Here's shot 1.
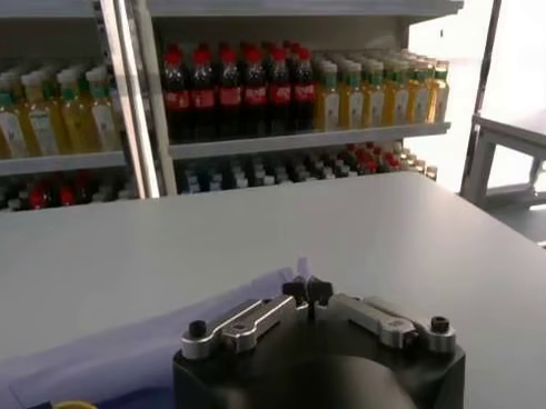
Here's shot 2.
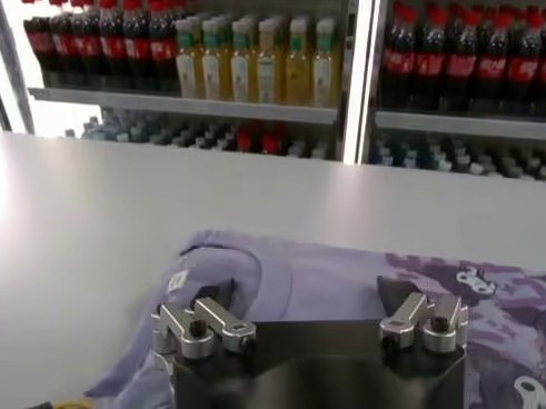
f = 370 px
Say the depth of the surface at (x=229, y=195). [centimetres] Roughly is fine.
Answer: About 38 cm
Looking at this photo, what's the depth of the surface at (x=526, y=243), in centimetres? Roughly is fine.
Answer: About 31 cm
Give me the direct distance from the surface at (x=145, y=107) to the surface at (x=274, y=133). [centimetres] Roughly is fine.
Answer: About 37 cm
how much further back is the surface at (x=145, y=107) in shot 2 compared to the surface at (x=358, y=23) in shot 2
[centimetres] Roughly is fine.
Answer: About 31 cm
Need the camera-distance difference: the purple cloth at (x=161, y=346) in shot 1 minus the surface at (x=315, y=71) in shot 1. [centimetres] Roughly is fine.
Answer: About -81 cm
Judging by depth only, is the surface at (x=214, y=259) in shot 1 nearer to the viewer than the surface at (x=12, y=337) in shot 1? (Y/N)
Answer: N
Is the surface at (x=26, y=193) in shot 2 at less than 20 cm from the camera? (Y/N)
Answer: N
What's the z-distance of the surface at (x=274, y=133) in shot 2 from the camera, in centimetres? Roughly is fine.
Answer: About 113 cm
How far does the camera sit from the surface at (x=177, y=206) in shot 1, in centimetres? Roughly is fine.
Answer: About 51 cm
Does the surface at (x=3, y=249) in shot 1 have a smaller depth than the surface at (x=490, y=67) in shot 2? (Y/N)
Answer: Y
